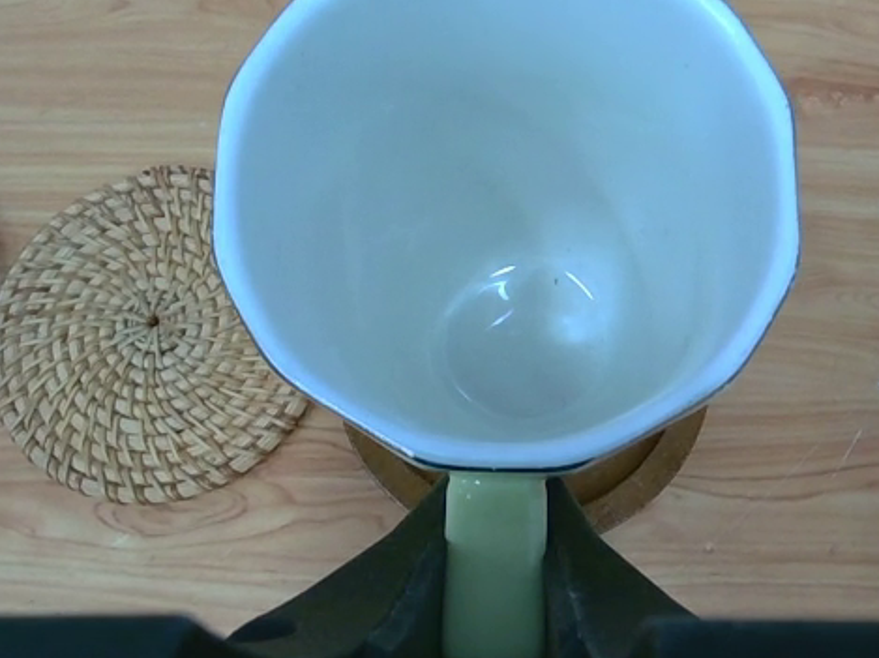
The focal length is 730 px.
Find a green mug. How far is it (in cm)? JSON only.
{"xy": [505, 201], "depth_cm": 14.3}
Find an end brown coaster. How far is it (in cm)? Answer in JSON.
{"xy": [662, 471], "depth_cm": 20.6}
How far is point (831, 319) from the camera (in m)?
0.223
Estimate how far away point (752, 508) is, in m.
0.212
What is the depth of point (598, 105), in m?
0.123
